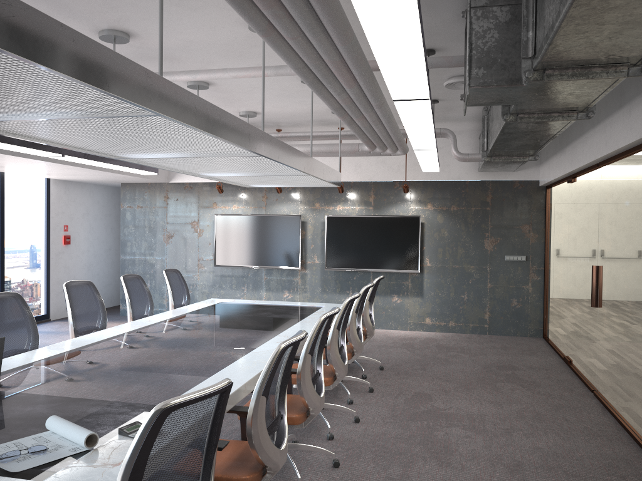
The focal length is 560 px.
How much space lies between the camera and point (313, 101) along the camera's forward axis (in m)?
7.16

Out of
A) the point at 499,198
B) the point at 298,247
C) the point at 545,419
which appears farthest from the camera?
the point at 298,247

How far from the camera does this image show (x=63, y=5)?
163 inches

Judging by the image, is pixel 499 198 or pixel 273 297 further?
pixel 273 297

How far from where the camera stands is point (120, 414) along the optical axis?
2867 mm

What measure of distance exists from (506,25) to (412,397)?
3646 mm

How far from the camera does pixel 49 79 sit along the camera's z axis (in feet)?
7.44

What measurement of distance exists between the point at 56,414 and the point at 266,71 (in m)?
3.41

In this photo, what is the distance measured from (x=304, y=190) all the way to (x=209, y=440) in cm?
780

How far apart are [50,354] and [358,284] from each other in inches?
239

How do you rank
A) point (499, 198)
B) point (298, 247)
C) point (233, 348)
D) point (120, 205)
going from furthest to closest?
point (120, 205) > point (298, 247) > point (499, 198) > point (233, 348)

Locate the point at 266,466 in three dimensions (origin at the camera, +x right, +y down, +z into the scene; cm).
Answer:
(-28, 117, 288)

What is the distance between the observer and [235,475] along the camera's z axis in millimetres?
2807

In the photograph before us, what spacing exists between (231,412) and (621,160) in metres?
4.17

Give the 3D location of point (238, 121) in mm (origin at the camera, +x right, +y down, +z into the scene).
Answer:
(-577, -831, 3891)

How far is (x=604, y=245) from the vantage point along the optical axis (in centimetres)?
565

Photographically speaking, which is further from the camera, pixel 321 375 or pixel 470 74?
pixel 321 375

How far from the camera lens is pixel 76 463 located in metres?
2.26

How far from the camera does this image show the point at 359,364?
648 centimetres

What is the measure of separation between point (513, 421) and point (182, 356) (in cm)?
300

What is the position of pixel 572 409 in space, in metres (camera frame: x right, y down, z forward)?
(2.43, 1.63, 5.37)

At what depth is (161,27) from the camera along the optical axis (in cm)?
285

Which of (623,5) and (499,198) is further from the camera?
(499,198)
